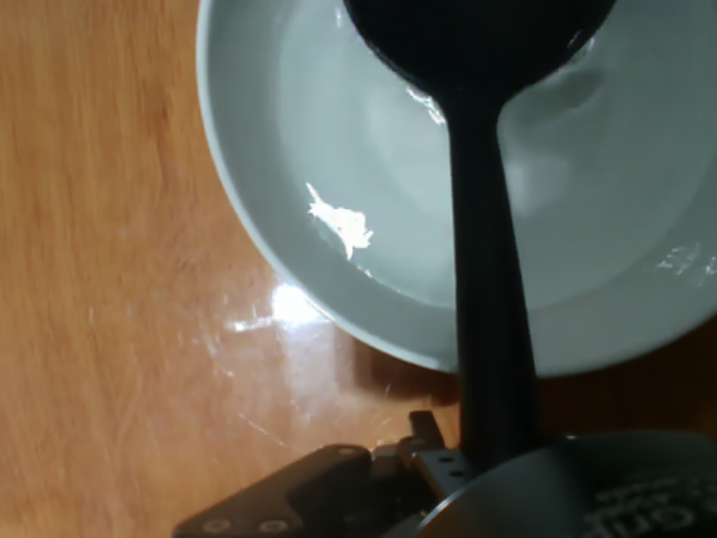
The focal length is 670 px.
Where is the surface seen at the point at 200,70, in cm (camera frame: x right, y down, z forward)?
(-4.3, -5.5, 18.7)

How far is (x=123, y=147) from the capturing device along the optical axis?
27.5 cm

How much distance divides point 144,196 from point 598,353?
184mm

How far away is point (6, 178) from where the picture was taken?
27.9 centimetres

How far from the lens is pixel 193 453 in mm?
280

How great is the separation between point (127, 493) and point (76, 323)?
0.07m

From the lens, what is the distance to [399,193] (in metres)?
0.25

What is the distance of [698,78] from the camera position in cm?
23.5

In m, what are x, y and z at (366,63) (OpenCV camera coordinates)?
(0.003, -0.076, 0.249)

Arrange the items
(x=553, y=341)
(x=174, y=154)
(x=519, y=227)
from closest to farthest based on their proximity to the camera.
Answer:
(x=553, y=341), (x=519, y=227), (x=174, y=154)

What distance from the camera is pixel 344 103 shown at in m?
0.25

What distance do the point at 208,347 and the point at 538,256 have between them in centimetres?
13.6

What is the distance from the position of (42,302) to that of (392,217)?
150 mm

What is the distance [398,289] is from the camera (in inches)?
9.50

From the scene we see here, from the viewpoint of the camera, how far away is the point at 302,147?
241mm

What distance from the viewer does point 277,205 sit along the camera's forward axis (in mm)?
216

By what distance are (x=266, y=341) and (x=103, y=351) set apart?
0.07m

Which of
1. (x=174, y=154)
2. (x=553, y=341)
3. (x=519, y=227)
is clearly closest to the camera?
(x=553, y=341)

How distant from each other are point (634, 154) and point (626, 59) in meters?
0.03

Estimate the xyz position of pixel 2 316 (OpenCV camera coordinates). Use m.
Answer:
(-0.149, 0.020, 0.282)

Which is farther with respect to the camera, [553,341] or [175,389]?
[175,389]

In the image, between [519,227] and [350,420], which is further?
[350,420]

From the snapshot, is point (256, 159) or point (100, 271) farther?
point (100, 271)
